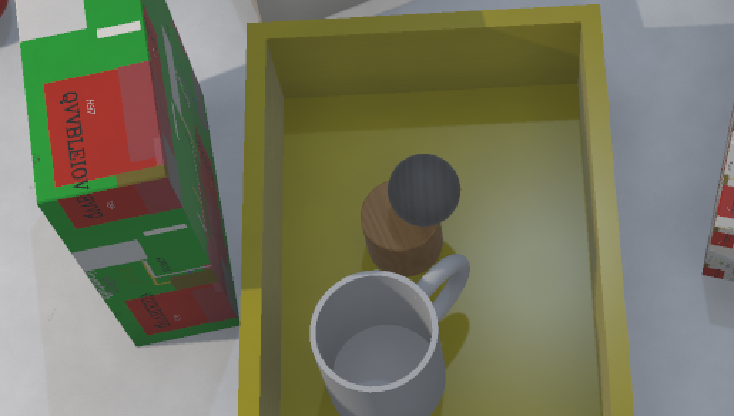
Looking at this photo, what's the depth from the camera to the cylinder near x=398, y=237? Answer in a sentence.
The cylinder near x=398, y=237 lies at roughly 34.3 inches from the camera.

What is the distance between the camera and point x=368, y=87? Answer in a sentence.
The depth of point x=368, y=87 is 37.3 inches.

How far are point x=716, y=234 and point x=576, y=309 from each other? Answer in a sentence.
The estimated distance from point x=576, y=309 to point x=716, y=234 is 3.8 inches.

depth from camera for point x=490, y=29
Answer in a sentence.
The image puts point x=490, y=29 at a depth of 34.9 inches.

